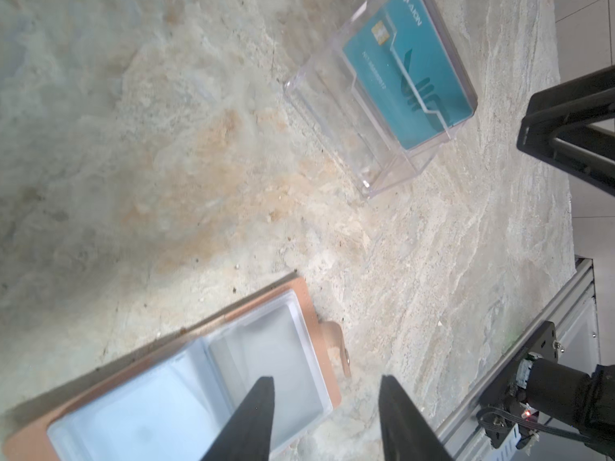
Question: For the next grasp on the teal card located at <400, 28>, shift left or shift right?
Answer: Right

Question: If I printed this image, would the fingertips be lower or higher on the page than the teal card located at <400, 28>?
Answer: Lower

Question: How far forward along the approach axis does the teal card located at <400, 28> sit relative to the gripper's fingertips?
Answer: 0.149m

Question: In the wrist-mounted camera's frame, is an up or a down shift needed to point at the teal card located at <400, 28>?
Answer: Up

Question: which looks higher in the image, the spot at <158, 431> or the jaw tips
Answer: The jaw tips

